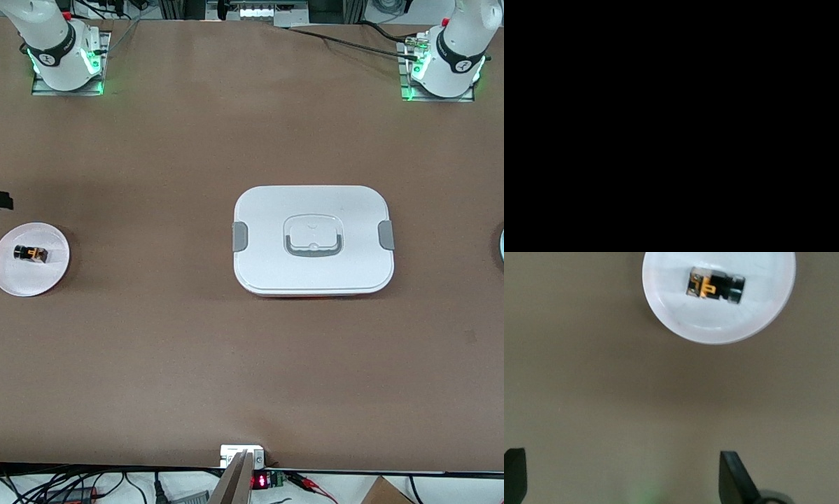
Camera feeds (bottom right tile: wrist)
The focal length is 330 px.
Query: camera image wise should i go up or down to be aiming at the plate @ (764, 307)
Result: Up
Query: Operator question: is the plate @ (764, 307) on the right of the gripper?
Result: Yep
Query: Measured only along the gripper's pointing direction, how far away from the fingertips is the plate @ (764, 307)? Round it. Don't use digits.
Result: Twenty-seven centimetres
